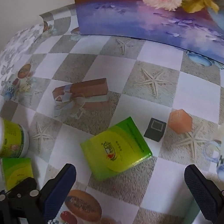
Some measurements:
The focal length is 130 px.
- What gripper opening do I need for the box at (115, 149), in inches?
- 2.5 inches
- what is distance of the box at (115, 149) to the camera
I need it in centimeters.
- 13.1 centimeters
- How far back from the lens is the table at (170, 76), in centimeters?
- 17.2 centimeters
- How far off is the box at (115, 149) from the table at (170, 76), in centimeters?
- 12.2 centimeters
